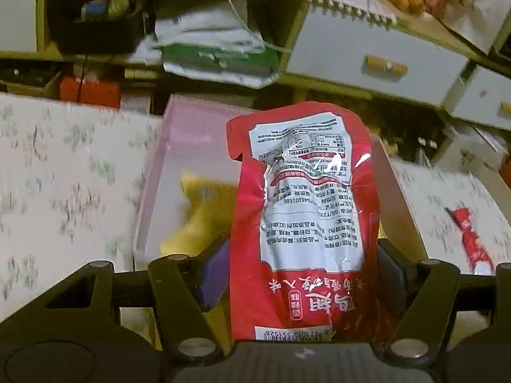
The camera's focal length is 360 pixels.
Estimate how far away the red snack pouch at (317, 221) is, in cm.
14.2
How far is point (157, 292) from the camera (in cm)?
7.8
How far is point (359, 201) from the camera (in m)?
0.146
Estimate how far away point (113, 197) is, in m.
0.299
